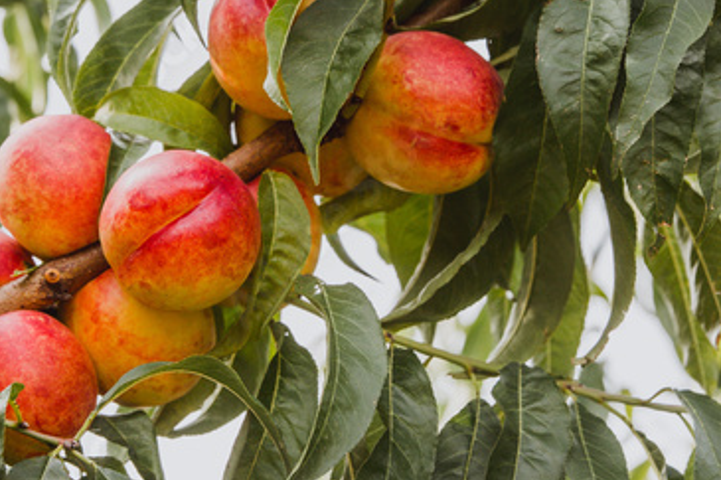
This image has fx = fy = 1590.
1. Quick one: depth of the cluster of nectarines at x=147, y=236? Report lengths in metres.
0.632
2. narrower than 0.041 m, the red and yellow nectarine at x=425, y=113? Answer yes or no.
No
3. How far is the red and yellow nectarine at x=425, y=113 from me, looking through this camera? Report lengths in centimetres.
64.1
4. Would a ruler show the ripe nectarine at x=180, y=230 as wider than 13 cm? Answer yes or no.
No
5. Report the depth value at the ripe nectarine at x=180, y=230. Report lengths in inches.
24.6
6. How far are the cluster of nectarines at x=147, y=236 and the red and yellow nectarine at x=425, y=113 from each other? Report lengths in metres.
0.123
